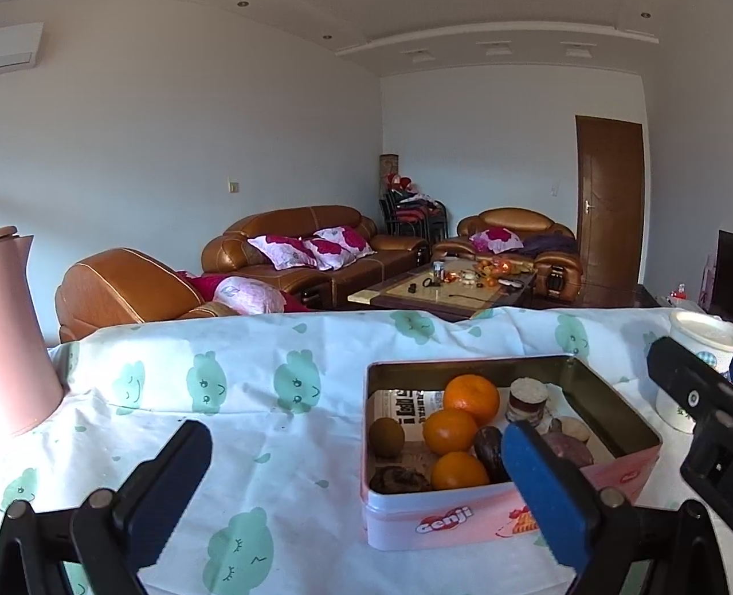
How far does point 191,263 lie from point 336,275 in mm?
1123

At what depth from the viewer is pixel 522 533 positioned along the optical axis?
157 millimetres

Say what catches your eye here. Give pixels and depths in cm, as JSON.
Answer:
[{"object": "pink tin", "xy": [486, 522], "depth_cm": 15.3}, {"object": "kiwi", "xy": [387, 437], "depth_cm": 23.3}, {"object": "white cloth", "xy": [251, 448], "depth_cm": 24.7}]

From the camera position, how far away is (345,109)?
3.831 metres

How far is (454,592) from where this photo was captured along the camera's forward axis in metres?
0.126

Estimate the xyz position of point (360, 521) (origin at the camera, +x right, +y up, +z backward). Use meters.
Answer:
(-0.003, -0.135, -0.180)

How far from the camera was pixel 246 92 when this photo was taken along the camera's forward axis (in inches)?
102.73

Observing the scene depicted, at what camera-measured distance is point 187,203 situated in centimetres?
233.7

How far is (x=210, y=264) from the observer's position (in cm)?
243.7

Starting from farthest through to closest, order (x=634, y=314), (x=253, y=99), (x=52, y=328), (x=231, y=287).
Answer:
(x=253, y=99) > (x=52, y=328) > (x=231, y=287) > (x=634, y=314)

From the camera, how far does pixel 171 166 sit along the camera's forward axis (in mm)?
2157

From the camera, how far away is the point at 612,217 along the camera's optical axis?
340.7cm

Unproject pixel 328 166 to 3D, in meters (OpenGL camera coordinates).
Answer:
(-0.413, 1.456, -3.678)

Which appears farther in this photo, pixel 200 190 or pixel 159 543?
pixel 200 190

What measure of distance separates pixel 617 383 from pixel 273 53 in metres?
3.692

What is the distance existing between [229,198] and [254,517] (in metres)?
2.881

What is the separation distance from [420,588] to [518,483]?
105 mm

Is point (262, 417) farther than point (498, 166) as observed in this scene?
No
